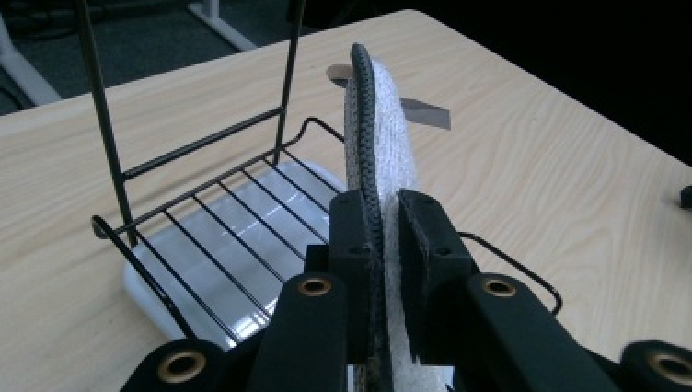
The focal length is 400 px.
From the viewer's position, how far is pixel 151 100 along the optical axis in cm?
32.0

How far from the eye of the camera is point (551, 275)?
29.6cm

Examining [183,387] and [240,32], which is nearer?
[183,387]

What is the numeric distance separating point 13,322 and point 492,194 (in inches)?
12.98

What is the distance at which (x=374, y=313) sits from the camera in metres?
0.088

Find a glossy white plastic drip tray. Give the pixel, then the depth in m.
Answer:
(197, 280), 0.213 m

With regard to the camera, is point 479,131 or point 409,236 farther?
point 479,131

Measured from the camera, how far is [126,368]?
187 mm

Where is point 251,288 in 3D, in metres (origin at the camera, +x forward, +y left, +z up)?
(0.222, 0.053, -0.051)

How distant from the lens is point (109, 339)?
19.4 cm

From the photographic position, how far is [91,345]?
0.624 ft

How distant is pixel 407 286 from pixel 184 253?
0.164 m

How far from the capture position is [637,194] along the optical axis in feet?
1.323

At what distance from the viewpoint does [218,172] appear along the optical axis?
0.285 meters

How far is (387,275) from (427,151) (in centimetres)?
28.2

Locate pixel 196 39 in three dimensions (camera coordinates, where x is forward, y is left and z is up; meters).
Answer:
(1.723, 0.649, 0.677)

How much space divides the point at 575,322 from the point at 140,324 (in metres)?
0.270

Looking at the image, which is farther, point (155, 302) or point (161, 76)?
point (161, 76)
